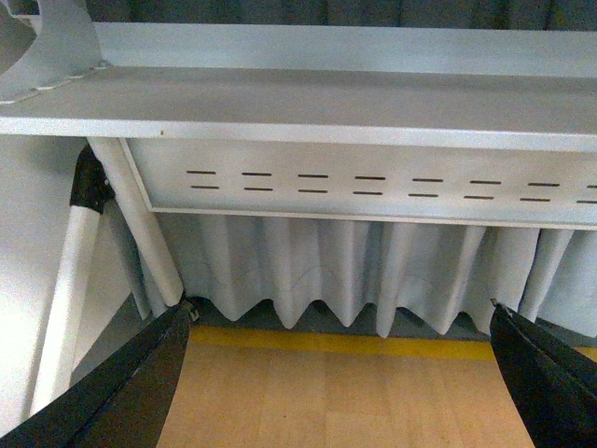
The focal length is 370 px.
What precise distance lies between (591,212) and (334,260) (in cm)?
41.7

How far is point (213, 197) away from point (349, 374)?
0.435 metres

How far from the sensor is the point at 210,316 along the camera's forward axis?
82.1 centimetres

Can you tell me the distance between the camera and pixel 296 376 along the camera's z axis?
0.729m

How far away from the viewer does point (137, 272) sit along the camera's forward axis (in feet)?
2.454

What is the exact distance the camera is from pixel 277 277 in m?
0.728

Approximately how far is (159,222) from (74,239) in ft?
0.703

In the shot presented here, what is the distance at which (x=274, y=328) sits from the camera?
815 mm

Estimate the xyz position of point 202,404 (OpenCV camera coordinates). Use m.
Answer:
(-0.175, 0.321, 0.678)

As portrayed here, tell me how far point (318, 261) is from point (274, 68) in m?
0.380

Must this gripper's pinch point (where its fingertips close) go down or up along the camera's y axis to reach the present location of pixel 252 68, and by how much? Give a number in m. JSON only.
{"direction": "up", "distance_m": 0.251}

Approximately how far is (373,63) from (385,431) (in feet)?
1.961

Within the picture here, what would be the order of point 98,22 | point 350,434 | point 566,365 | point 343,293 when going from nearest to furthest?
1. point 566,365
2. point 98,22
3. point 350,434
4. point 343,293

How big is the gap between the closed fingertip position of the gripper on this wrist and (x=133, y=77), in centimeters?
50.3

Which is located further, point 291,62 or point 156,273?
point 156,273

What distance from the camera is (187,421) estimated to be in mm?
652

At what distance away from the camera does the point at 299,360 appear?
0.755 m

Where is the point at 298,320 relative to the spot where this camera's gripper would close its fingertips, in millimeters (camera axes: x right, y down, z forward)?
(-7, 180, 722)

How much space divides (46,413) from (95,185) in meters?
0.529

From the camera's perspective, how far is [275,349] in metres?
0.776

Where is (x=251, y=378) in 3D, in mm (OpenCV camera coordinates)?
(-91, 290, 723)

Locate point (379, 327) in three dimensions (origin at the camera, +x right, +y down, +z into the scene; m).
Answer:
(0.175, 0.211, 0.803)

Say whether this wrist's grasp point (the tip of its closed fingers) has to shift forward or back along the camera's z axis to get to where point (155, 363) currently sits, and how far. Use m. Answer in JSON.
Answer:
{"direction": "back", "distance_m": 0.022}

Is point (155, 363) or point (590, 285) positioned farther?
point (590, 285)

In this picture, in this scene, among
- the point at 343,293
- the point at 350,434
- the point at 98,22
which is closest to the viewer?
the point at 98,22

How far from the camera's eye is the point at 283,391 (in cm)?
70.2

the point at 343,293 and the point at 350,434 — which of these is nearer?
the point at 350,434
